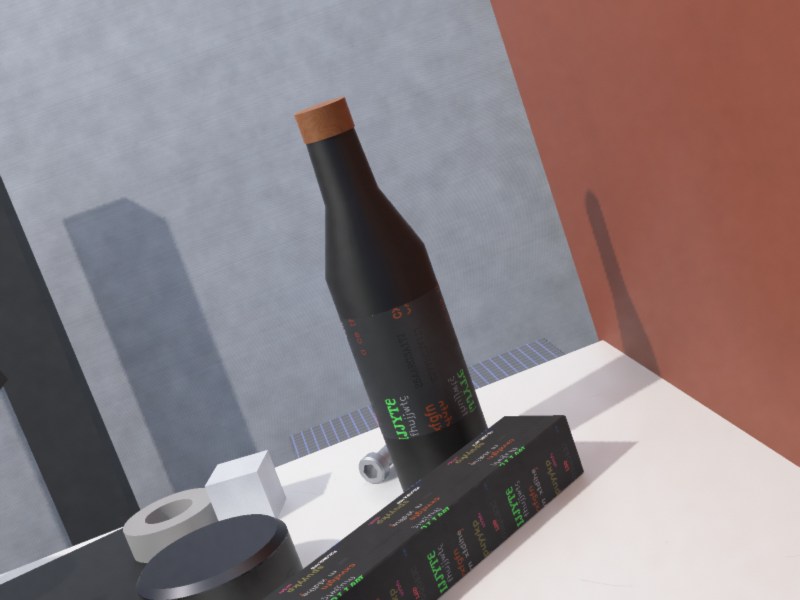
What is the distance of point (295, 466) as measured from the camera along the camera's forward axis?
900 millimetres

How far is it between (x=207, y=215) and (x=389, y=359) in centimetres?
229.8

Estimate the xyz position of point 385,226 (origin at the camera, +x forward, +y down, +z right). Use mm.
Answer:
(732, -41, -8)

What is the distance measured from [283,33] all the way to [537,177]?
67.9 centimetres

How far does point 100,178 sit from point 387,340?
230.6 centimetres

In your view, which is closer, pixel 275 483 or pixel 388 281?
pixel 388 281

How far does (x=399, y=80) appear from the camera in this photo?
3.02 metres

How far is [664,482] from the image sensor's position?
2.228 ft

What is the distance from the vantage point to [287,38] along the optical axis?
295.5cm

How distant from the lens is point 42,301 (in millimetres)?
2433

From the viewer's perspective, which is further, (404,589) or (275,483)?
(275,483)

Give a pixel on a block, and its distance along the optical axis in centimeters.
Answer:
(246, 487), 80.9 centimeters

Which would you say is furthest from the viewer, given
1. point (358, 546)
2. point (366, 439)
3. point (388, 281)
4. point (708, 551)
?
point (366, 439)

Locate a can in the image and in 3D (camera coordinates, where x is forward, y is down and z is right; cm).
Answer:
(223, 562), at (68.0, 13.5, -9.0)

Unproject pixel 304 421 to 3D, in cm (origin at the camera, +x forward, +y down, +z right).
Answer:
(311.0, 28.5, -22.4)

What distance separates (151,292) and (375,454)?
224.7 cm

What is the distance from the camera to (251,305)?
3040mm

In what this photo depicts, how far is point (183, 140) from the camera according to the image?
9.673ft

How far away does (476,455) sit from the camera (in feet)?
2.31
